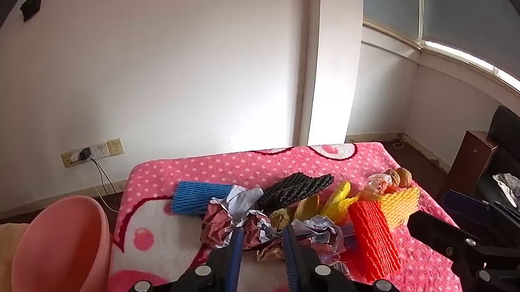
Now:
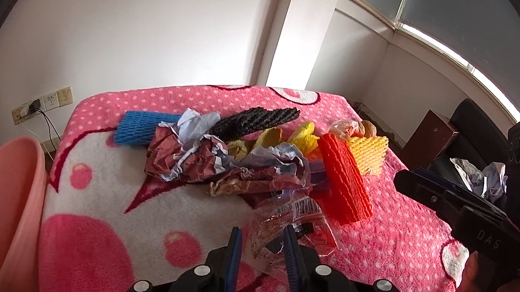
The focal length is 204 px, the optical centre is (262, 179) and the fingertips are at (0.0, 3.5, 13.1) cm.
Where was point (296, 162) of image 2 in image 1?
[329, 231]
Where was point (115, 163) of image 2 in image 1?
[173, 229]
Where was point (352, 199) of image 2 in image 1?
[377, 259]
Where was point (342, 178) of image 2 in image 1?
[369, 241]
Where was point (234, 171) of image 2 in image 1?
[277, 241]
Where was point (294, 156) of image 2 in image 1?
[327, 226]
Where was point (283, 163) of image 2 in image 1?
[317, 233]
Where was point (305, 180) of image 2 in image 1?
[337, 245]
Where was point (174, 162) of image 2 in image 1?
[225, 234]
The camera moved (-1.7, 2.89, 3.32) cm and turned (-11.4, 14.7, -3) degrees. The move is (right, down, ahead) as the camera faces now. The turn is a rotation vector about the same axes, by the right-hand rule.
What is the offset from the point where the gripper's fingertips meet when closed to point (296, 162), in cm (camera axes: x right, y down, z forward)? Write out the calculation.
In image 1: (329, 231)
Lens distortion: too large to triangulate
Depth ~ 18.0 cm
Right of the camera = (x - centre x) * depth / focal length = (296 - 262) * 18.0 / 204 = 3.0 cm
Down from the camera = (y - centre y) * depth / focal length = (162 - 179) * 18.0 / 204 = -1.5 cm
From the fingertips = (right, down, depth) - fingertips = (3.0, -1.5, 18.0) - (0.0, 3.5, 13.1) = (3.0, -5.0, 4.9) cm
Would closing now pinch that exact spot? no
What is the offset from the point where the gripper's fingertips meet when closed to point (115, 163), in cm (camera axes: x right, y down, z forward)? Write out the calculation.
In image 1: (173, 229)
Lens distortion: too large to triangulate
Depth ~ 17.2 cm
Right of the camera ~ -15.3 cm
Down from the camera ~ -1.7 cm
From the fingertips = (right, down, depth) - fingertips = (-15.3, -1.7, 17.2) - (0.0, 3.5, 13.1) = (-15.3, -5.2, 4.1) cm
Would closing now pinch that exact spot? no
